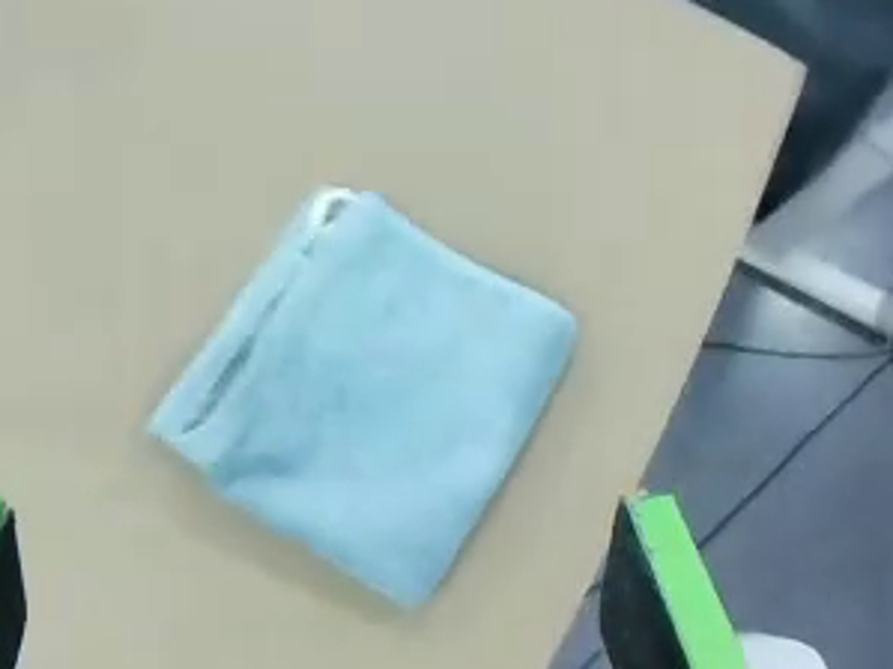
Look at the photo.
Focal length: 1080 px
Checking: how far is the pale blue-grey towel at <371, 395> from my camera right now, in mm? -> 591 millimetres
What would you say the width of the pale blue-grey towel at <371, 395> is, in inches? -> 7.2 inches
